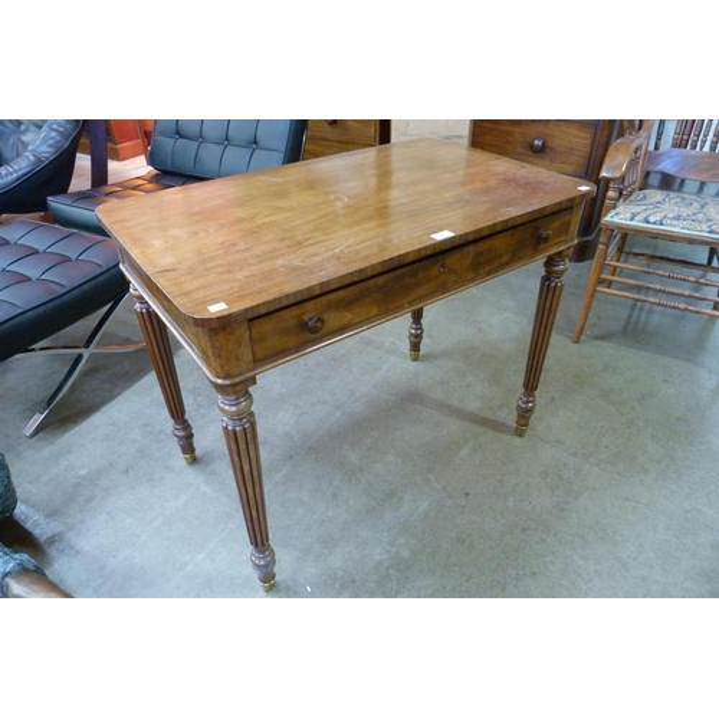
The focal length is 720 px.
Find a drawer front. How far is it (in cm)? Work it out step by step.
Location: (401, 288)
Opposite edges: (252, 345), (571, 219)
Size in the image = sqrt((571 - 252)**2 + (345 - 219)**2) = 343 px
Real size ~ 67.3 cm
Distance = focal length * real size / size in the image = 720 * 67.3 / 343 = 141.3 cm
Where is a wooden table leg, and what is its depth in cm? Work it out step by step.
Location: (248, 473)
Opposite edges: (232, 386), (268, 590)
Size in the image = sqrt((268 - 232)**2 + (590 - 386)**2) = 207 px
Real size ~ 40.9 cm
Distance = focal length * real size / size in the image = 720 * 40.9 / 207 = 142.3 cm
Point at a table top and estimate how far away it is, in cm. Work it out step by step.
Location: (327, 222)
Opposite edges: (124, 260), (585, 183)
Size in the image = sqrt((585 - 124)**2 + (260 - 183)**2) = 467 px
Real size ~ 97.9 cm
Distance = focal length * real size / size in the image = 720 * 97.9 / 467 = 150.9 cm
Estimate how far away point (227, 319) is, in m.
1.20
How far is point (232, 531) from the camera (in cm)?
183.3
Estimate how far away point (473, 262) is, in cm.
152.6
